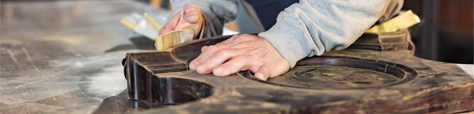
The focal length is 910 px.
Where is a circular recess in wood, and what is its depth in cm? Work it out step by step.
Position in the image: (340, 74)
Opposite edges: (242, 75), (415, 72)
Apparent size = √((415 − 242)² + (75 − 72)²) = 173 px
Actual size ≈ 29.0 cm
Depth = focal length × actual size / apparent size = 910 × 29.0 / 173 = 152.5 cm
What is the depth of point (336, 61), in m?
1.60
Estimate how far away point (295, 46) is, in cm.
154.9
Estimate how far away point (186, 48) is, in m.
1.59
